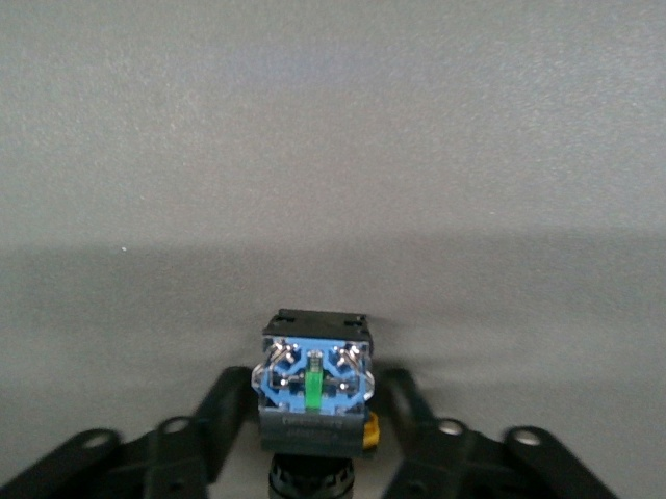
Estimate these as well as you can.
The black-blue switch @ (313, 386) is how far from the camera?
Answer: about 12.2 centimeters
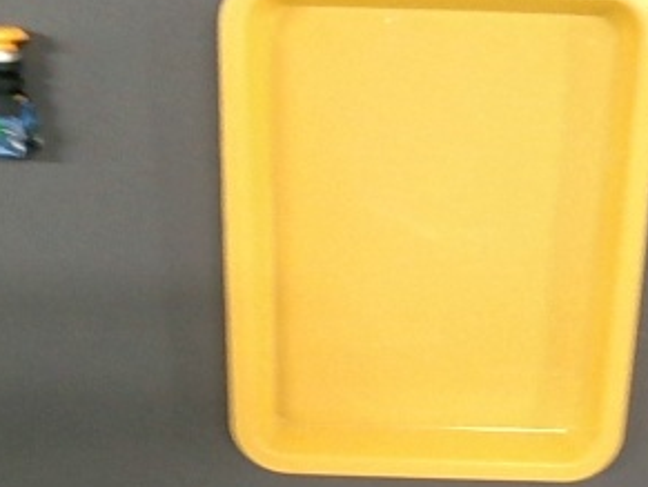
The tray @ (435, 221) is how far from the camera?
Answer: about 56.9 centimeters
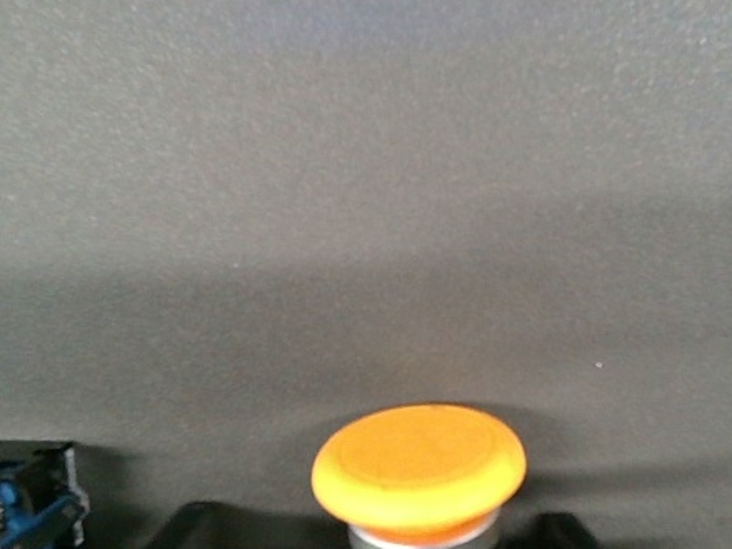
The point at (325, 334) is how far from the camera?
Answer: about 13.6 centimeters
